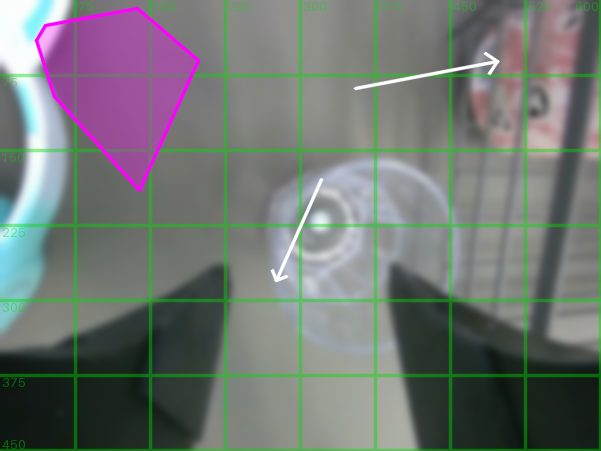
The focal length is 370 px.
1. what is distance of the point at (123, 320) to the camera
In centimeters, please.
9.0 centimeters
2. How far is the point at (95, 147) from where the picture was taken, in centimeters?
20.2 centimeters
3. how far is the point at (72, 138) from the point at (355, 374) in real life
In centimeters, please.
23.7 centimeters
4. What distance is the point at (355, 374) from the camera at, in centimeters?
26.8 centimeters
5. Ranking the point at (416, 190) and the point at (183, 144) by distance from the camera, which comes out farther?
the point at (183, 144)
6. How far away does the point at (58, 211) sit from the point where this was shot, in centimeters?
20.3 centimeters
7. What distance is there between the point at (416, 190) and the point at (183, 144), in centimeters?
13.3 centimeters
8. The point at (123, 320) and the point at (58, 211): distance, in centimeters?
15.0 centimeters
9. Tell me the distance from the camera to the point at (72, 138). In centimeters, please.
19.8 centimeters
